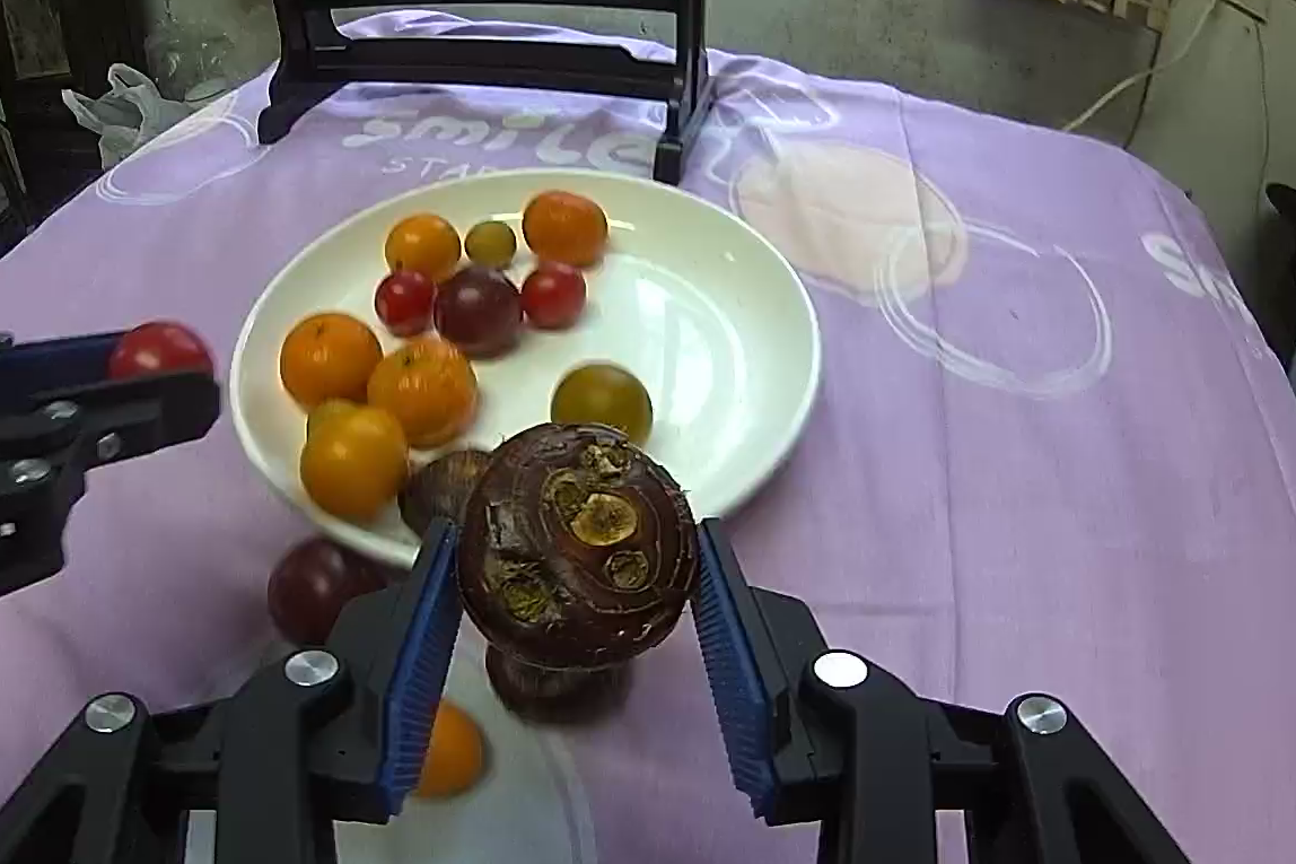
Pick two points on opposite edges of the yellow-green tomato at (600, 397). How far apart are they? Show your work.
Physical span ≈ 3.5 cm
Opposite edges: (557, 386), (651, 410)
Span in the image = √((651 - 557)² + (410 - 386)²) = 97 px
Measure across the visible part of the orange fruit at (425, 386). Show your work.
Physical span ≈ 4.2 cm
Opposite edges: (391, 352), (466, 427)
Span in the image = √((466 - 391)² + (427 - 352)²) = 106 px
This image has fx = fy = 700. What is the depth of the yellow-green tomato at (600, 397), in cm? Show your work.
Depth = focal length × physical span / span in the image = 700 × 3.5 / 97 = 25.3 cm
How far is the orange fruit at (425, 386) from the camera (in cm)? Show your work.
Depth = focal length × physical span / span in the image = 700 × 4.2 / 106 = 27.7 cm
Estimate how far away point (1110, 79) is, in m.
0.784
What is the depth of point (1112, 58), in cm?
76.1
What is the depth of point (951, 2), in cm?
83.9
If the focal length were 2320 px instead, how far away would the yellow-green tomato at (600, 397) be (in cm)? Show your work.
Depth = focal length × physical span / span in the image = 2320 × 3.5 / 97 = 83.7 cm
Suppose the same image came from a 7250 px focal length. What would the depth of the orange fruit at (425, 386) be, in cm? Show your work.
Depth = focal length × physical span / span in the image = 7250 × 4.2 / 106 = 287.3 cm
